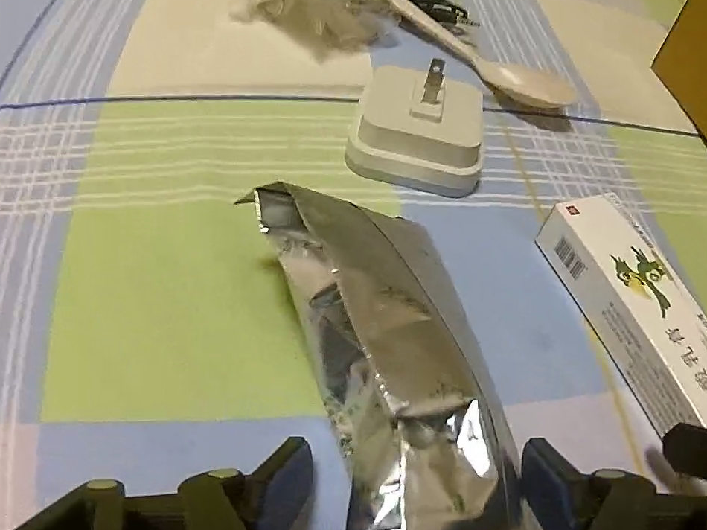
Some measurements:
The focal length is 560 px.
Question: To be placed on the white charger at (419, 124), does the silver foil pouch at (423, 440) have to go down or up in the frame?
Answer: up

Question: How does the white charger at (419, 124) compare with the silver foil pouch at (423, 440) in distance from the camera? Answer closer or farther.
Answer: farther

Question: Is the white charger at (419, 124) narrow enough relative to a 1.1 inches gripper opening? Return a boolean.
Answer: false

